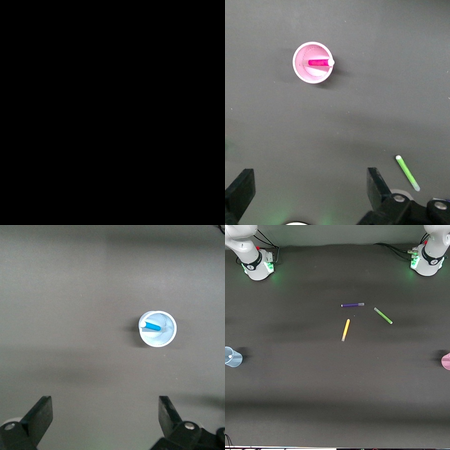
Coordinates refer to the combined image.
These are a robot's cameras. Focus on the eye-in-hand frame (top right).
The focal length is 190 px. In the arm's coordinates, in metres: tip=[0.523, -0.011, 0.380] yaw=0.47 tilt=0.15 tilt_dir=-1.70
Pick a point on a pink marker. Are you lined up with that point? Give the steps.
Pink marker: pixel (320, 63)
Where the gripper would land: (331, 101)
Offset right in the picture: about -0.019 m
Offset up in the picture: about 0.103 m
Picture right, in the arm's axes = (cos(yaw), sin(yaw)) = (cos(0.47), sin(0.47)) = (0.892, 0.453)
Picture up, in the arm's axes = (-sin(yaw), cos(yaw)) = (-0.453, 0.892)
Move = offset right * picture right + offset up * picture up = -0.019 * (0.892, 0.453) + 0.103 * (-0.453, 0.892) = (-0.064, 0.083) m
Goal = tip + move = (0.523, -0.011) + (-0.064, 0.083) = (0.459, 0.072) m
Length of the move = sqrt((-0.064)^2 + 0.083^2) = 0.105 m
Lined up (within 0.02 m)? 0.105 >= 0.02, so no
